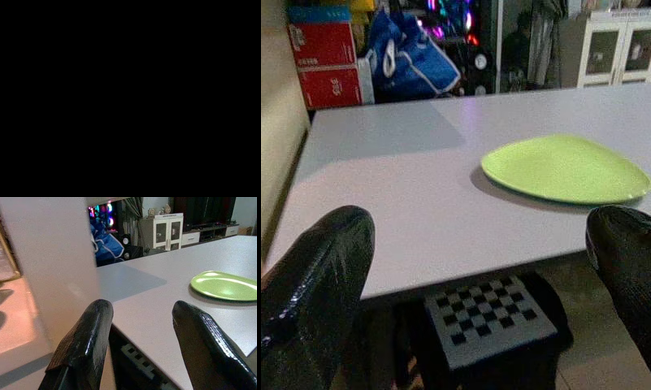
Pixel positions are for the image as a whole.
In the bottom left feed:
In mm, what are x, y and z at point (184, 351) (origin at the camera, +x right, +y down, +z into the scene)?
(30, 32, 91)

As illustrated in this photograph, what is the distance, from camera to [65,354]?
0.197 ft

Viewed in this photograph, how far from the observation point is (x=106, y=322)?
85 mm

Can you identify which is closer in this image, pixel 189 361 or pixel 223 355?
pixel 223 355

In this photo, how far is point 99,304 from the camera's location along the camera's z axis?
8.7 cm

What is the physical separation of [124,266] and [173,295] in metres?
0.388

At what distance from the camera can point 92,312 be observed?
79mm

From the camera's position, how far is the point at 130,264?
2.726 feet

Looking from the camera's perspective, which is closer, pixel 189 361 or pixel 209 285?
pixel 189 361

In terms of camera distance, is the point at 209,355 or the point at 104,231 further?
the point at 104,231

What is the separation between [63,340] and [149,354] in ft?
0.838

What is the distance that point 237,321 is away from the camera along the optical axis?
1.172 feet

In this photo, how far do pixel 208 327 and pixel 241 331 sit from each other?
1.078ft

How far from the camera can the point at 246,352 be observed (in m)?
0.280

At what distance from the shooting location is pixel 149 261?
0.855m

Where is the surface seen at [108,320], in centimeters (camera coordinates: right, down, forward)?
(-1.2, 1.5, 9.2)

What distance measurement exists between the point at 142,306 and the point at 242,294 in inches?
11.29

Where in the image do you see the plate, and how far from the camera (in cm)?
[224, 285], 51.3 cm
